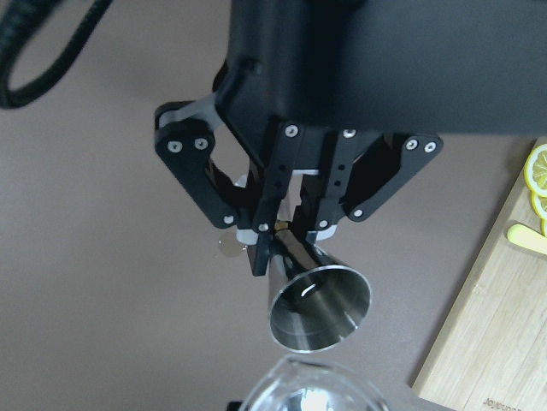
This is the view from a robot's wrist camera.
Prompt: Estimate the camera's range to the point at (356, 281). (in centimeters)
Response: 17.7

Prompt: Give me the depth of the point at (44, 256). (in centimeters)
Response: 39.8

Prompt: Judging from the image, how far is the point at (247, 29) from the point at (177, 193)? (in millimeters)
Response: 292

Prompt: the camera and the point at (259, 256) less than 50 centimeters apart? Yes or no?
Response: Yes

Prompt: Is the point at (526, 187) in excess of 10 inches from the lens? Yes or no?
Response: Yes

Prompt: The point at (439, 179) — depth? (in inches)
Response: 17.2

